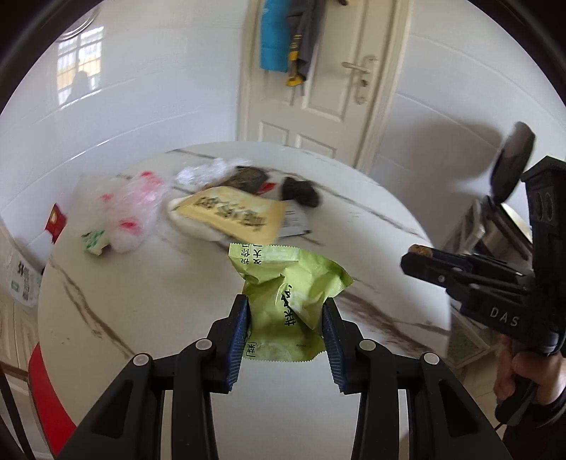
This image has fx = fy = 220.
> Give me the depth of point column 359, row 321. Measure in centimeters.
19
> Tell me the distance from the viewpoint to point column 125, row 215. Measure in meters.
0.20
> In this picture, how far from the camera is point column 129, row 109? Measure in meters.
0.73
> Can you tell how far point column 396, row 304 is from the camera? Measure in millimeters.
208
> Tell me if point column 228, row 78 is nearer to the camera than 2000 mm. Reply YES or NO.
YES
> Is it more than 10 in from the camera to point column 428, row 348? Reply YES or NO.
NO
